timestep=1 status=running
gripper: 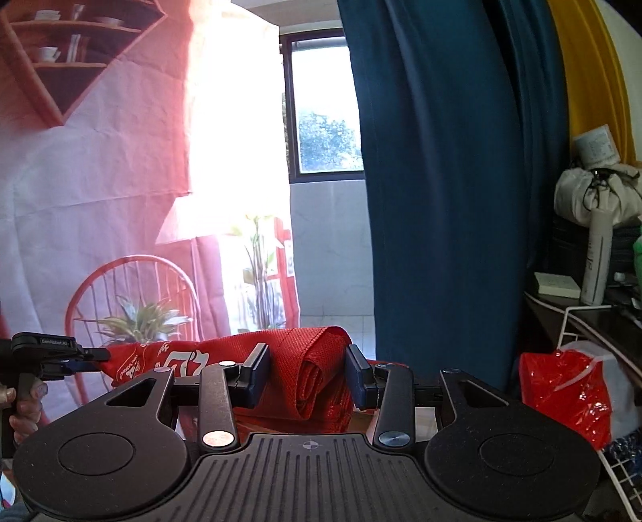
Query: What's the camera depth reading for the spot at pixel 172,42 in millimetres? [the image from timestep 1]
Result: roughly 586 mm
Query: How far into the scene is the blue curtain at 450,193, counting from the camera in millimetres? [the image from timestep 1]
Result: roughly 415 mm
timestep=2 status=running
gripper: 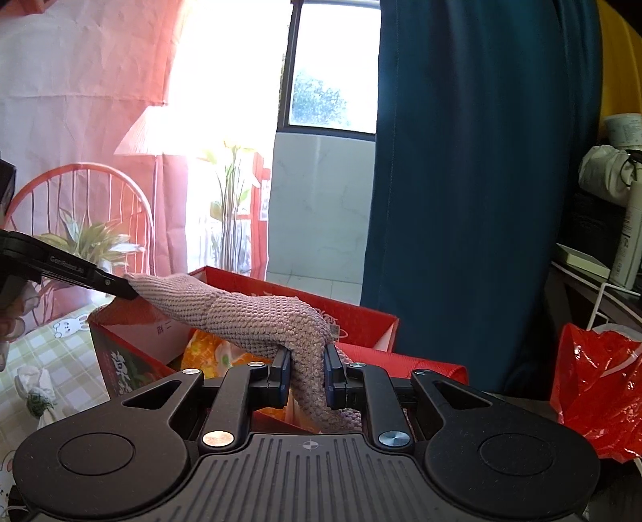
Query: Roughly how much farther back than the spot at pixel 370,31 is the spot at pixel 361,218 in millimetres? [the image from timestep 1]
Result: roughly 1622 mm
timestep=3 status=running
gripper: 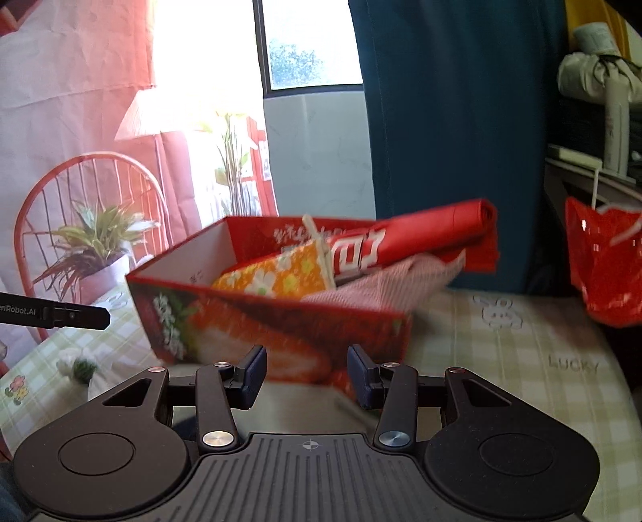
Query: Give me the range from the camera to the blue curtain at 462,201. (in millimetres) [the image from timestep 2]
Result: roughly 349 mm
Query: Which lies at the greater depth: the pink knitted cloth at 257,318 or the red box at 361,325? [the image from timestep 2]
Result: the red box
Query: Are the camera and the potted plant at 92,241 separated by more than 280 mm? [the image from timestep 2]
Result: yes
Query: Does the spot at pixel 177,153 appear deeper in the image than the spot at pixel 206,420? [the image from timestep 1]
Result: yes
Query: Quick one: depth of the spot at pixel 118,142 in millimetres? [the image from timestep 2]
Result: roughly 493 mm
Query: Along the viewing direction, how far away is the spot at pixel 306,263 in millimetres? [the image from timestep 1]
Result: roughly 2206 mm
